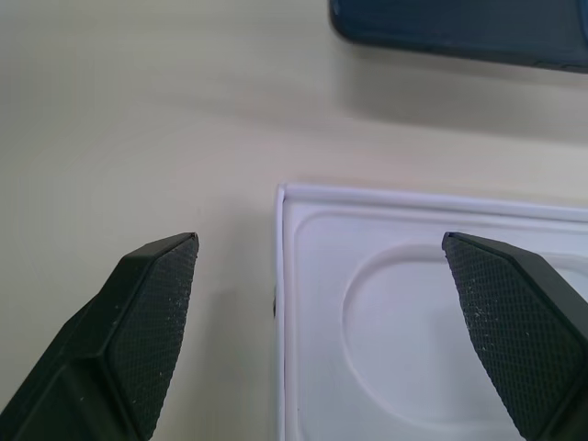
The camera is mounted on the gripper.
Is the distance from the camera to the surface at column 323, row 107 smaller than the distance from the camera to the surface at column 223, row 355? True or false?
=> false
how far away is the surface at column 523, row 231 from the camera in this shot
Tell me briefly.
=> That's 0.14 m.
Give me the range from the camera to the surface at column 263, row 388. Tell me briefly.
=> About 0.11 m.
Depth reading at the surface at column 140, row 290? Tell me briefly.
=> The surface at column 140, row 290 sits about 0.07 m away.
